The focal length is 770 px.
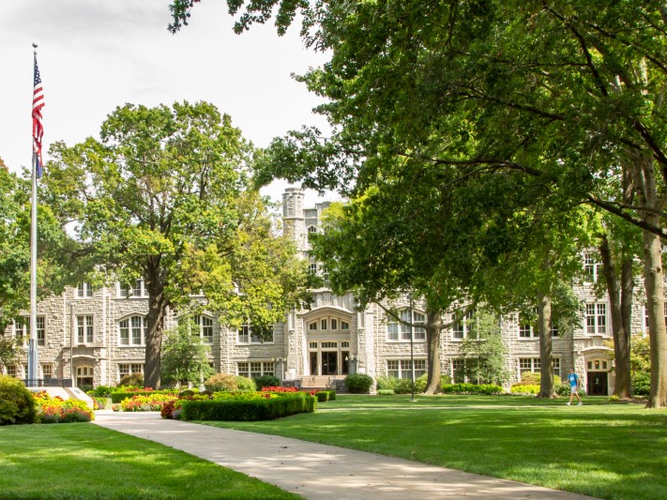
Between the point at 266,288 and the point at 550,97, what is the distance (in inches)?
801

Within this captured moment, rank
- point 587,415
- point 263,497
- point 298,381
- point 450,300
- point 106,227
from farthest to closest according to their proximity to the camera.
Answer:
point 298,381
point 106,227
point 450,300
point 587,415
point 263,497

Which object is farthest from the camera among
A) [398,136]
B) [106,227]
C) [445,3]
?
[106,227]

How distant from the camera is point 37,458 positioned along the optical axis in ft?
39.5

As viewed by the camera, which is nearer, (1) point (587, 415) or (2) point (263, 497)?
(2) point (263, 497)

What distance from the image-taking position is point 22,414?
21.3 m

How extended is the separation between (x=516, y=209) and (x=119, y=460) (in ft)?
29.8

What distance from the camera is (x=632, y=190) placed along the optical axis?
25267 millimetres

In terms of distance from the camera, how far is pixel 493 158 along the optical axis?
1710 cm

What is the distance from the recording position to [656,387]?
23221mm

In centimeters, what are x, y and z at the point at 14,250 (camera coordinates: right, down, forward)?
(-1561, 5, 3780)

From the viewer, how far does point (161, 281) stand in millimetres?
38370

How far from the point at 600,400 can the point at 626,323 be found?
5.40 m

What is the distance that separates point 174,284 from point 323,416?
14.4 m

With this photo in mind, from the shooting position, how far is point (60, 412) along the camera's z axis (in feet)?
72.7

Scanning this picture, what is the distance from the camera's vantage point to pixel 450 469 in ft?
36.6

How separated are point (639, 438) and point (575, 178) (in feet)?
16.8

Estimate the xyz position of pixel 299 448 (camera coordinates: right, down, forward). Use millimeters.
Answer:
(-618, 3637, 14103)

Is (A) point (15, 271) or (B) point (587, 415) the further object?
(A) point (15, 271)

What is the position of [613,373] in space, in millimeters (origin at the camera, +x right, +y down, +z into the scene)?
(17617, 7804, 48540)

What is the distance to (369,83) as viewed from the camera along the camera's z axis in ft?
50.5

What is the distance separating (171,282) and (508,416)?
18.6m
